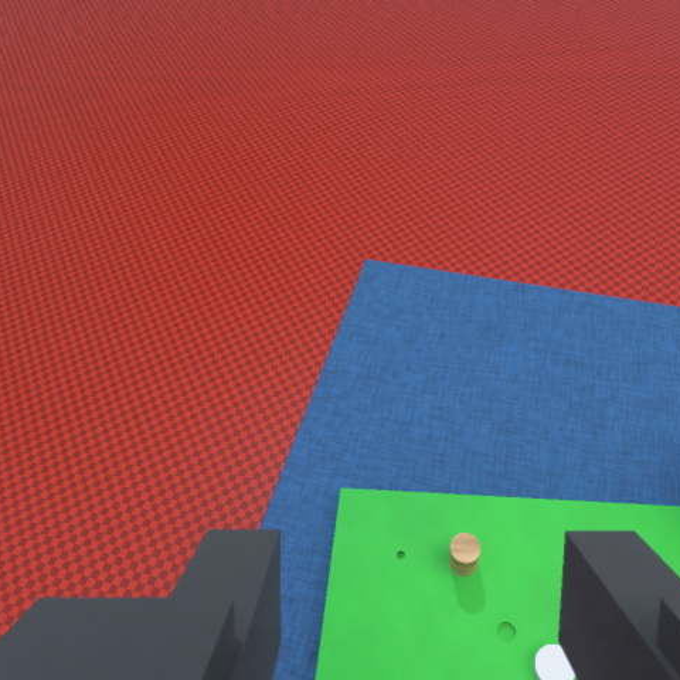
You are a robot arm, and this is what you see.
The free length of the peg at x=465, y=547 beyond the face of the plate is 0.026 meters.
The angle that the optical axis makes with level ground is 53°.
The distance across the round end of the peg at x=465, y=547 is 0.015 meters.
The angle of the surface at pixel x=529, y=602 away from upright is 90°.
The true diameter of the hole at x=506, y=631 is 0.009 meters.
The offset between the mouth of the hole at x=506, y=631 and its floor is 0.003 meters.
